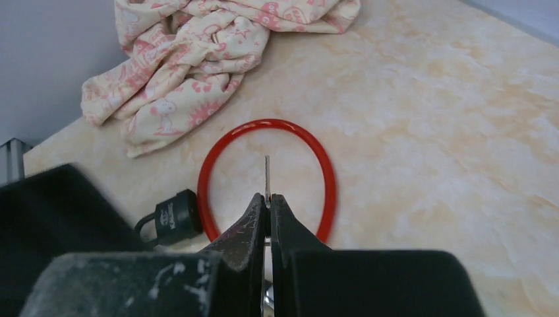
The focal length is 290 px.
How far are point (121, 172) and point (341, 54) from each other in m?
0.367

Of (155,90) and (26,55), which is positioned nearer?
(155,90)

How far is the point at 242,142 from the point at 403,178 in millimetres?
206

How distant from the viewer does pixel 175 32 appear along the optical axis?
46.8 cm

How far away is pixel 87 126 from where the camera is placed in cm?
48.5

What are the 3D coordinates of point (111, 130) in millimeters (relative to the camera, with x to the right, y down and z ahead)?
(-277, -49, 465)

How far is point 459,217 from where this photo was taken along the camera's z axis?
0.281 meters

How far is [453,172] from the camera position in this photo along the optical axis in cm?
30.2

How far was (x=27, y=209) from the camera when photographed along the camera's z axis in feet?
0.396

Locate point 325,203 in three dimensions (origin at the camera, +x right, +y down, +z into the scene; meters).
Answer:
(0.051, 0.047, 0.316)

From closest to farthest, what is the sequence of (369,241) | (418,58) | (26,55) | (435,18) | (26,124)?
(369,241) → (418,58) → (435,18) → (26,55) → (26,124)

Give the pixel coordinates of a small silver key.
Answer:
[267,175]

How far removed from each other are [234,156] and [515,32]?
396mm

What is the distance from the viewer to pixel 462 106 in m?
0.333

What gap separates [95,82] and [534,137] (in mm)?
628

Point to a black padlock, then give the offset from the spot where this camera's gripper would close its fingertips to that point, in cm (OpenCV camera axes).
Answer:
(170, 216), offset (-12.4, 4.5, 18.3)

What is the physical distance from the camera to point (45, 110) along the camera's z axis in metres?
0.514

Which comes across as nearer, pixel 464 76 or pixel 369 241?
pixel 369 241

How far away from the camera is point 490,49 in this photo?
1.176ft
